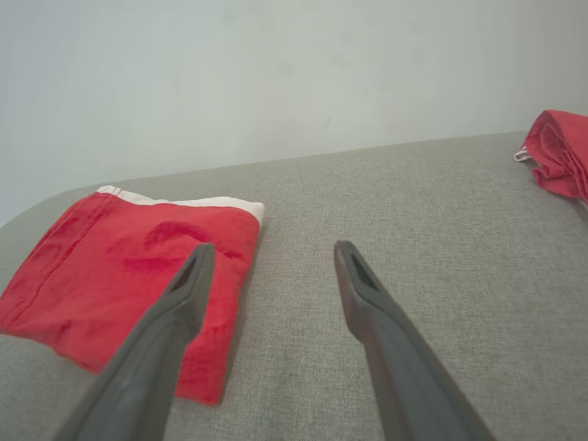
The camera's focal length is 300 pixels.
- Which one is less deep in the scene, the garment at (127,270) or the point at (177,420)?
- the point at (177,420)
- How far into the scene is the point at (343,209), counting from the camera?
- ~28.0 cm
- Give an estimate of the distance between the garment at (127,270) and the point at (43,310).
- ~5.3 cm
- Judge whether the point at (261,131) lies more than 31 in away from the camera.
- no
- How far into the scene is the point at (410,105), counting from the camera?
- ~52.9 cm
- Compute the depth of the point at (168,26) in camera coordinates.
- ~54.0 cm
